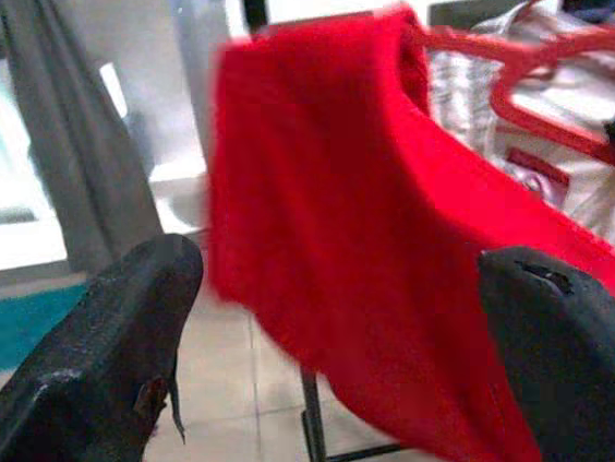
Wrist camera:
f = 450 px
(1) Okay, the surface at (159, 383) versus the surface at (97, 156): which one's closer to the camera?
Solution: the surface at (159, 383)
(2) Need depth of the surface at (589, 392) from the camera. (in cm)
Solution: 6.5 cm
(3) Tell me if the surface at (69, 155) is farther away than the surface at (595, 427). Yes or no?
Solution: yes
(4) What is the depth value of the surface at (254, 454), in cm?
Solution: 91.5 cm
(5) Tell me how far into the scene the surface at (597, 426) sits, measured from the camera. (in cm)
Solution: 6.4 cm
(6) how far is the surface at (595, 427) from the surface at (97, 156) in real life
(in cm)
Solution: 125.1 cm
